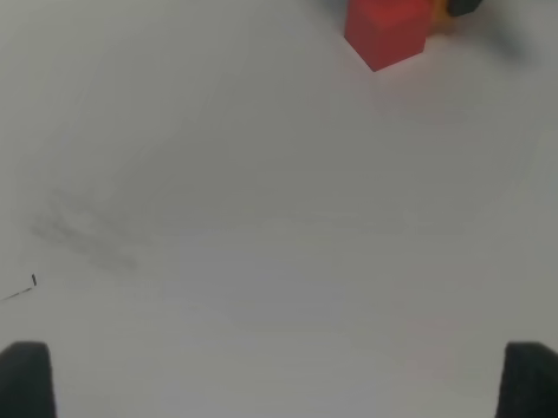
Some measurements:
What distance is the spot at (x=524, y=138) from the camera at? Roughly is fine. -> The depth is 43 centimeters.
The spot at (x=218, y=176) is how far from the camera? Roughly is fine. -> 42 centimeters.
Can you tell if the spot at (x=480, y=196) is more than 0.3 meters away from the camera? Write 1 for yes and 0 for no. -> 1
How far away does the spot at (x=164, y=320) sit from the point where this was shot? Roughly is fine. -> Looks like 37 centimeters.
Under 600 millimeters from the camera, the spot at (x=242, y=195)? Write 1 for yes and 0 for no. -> 1
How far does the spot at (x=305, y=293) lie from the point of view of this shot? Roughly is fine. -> Approximately 38 centimeters.
